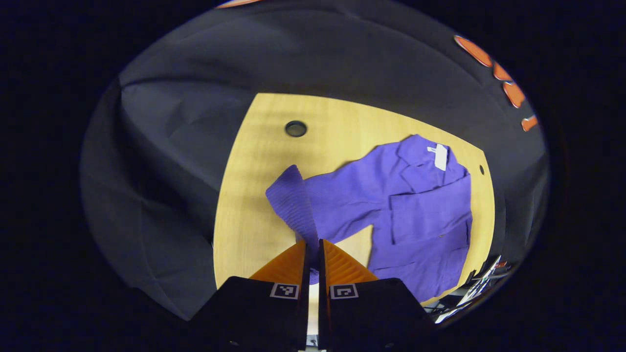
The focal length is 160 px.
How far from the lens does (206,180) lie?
661 mm

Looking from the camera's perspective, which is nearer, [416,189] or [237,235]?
[237,235]

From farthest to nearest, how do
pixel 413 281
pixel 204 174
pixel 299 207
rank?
pixel 204 174, pixel 413 281, pixel 299 207

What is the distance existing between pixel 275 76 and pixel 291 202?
1.193ft

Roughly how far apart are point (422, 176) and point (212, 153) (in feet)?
2.410

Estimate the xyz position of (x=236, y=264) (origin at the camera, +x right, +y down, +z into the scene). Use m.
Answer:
(-0.155, 0.195, 0.251)

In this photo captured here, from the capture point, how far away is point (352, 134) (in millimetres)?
382

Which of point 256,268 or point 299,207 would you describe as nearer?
point 299,207

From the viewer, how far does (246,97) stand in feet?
1.286

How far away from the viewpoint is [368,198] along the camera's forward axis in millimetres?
325

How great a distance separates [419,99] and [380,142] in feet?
0.706

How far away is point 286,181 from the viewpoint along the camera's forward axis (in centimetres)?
17.4

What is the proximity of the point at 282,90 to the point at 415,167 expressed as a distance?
0.447m

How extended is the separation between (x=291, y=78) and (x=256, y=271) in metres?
0.510

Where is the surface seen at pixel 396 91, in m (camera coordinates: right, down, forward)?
(0.235, -0.279, 0.318)

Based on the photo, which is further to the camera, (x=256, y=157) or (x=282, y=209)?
(x=256, y=157)

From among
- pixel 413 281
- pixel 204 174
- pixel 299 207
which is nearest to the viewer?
pixel 299 207

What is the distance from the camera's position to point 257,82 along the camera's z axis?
1.074 ft

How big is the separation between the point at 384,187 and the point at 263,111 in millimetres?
384

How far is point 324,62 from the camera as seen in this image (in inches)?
9.85

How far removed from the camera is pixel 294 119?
0.381m

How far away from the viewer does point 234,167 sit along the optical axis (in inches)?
12.66

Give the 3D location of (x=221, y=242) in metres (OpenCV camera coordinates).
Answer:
(-0.188, 0.146, 0.264)
